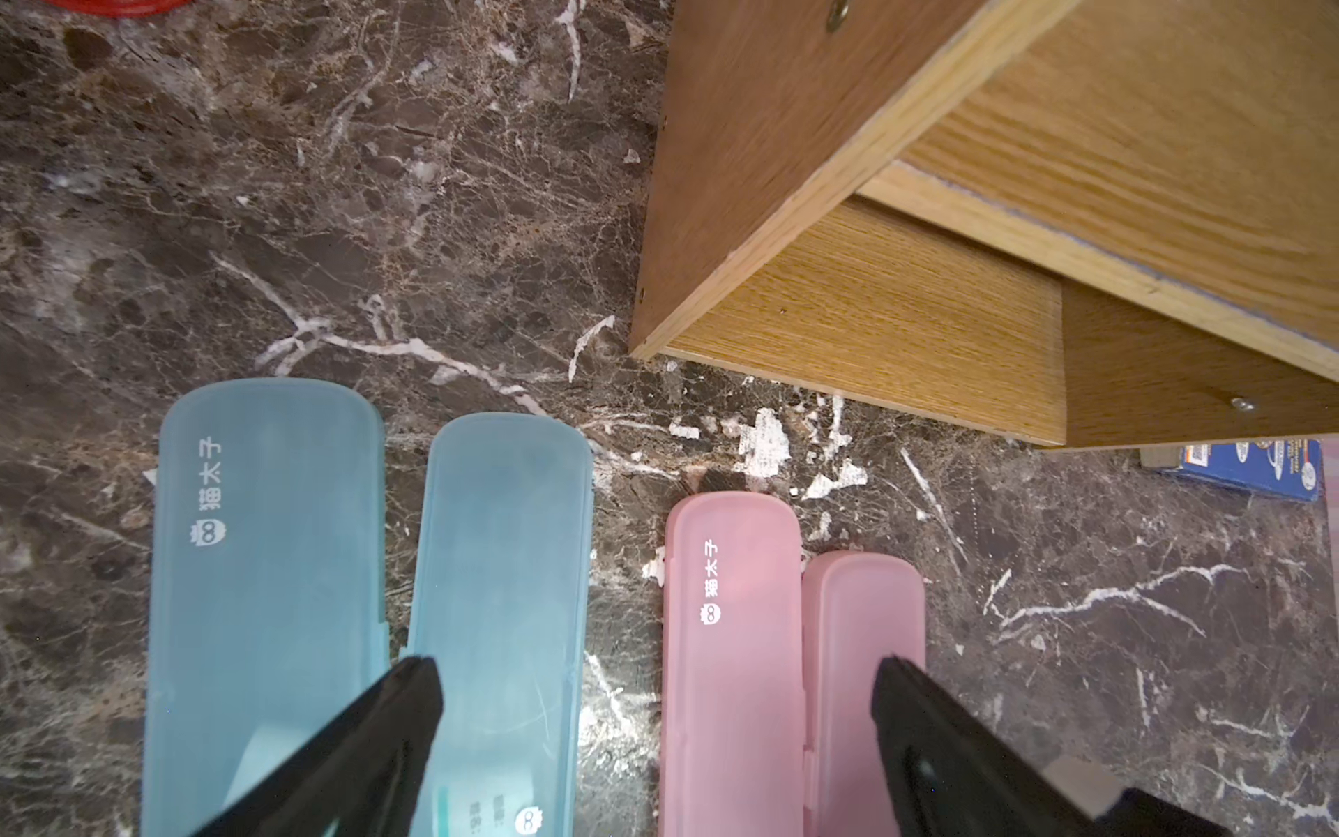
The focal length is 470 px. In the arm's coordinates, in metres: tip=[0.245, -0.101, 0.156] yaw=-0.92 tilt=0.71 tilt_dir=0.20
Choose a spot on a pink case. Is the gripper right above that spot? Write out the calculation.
Pink case: pixel (732, 725)
Where the gripper would land: (555, 578)
Error right in the image: about 0.089 m
Error up in the image: about -0.070 m
Image right, in the arm's axes = (cos(yaw), sin(yaw)) = (cos(-0.92), sin(-0.92)) = (0.606, -0.796)
Image up, in the arm's axes = (-sin(yaw), cos(yaw)) = (0.796, 0.606)
Move = error right * image right + error up * image up = 0.089 * (0.606, -0.796) + (-0.070) * (0.796, 0.606) = (-0.002, -0.113) m
New position = tip + move = (0.245, -0.101) + (-0.002, -0.113) = (0.243, -0.214) m
Length of the move = sqrt((-0.002)^2 + (-0.113)^2) = 0.113 m
Lined up (within 0.02 m)? 0.113 >= 0.02, so no
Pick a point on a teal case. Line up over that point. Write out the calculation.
Teal case: pixel (504, 538)
Where the gripper would land: (555, 578)
Error right in the image: about -0.023 m
Error up in the image: about 0.018 m
Image right, in the arm's axes = (cos(yaw), sin(yaw)) = (cos(-0.92), sin(-0.92)) = (0.606, -0.796)
Image up, in the arm's axes = (-sin(yaw), cos(yaw)) = (0.796, 0.606)
Move = error right * image right + error up * image up = -0.023 * (0.606, -0.796) + 0.018 * (0.796, 0.606) = (0.000, 0.029) m
New position = tip + move = (0.245, -0.101) + (0.000, 0.029) = (0.245, -0.072) m
Length of the move = sqrt(0.000^2 + 0.029^2) = 0.029 m
Lined up to begin with (within 0.02 m)? 0.029 >= 0.02, so no
